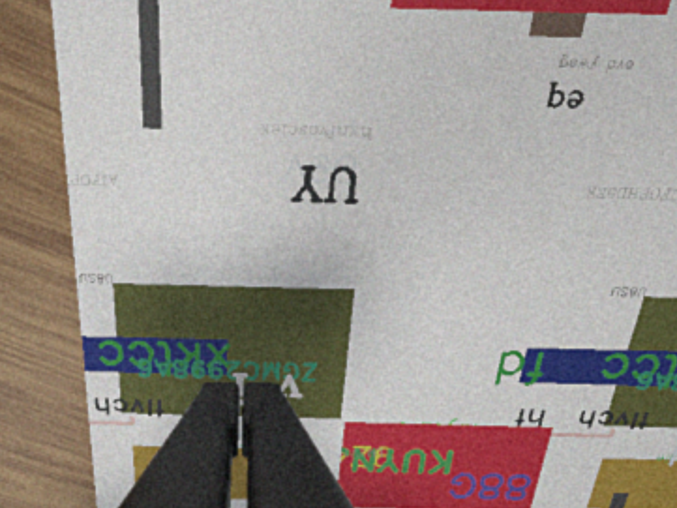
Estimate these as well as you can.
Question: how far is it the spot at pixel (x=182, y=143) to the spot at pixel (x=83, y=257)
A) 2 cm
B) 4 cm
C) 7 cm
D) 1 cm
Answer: B

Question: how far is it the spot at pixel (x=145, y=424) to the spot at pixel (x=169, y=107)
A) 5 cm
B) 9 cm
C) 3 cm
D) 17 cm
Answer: B

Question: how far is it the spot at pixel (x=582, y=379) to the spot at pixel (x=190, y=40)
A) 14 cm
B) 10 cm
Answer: A

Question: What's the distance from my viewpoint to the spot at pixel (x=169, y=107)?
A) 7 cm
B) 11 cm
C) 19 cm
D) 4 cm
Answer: B

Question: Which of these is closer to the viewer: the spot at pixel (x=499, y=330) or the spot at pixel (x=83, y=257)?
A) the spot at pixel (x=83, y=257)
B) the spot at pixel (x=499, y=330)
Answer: A

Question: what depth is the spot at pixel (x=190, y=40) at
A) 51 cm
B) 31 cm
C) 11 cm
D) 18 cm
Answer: C

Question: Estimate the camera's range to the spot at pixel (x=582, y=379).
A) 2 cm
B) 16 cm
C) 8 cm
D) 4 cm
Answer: B

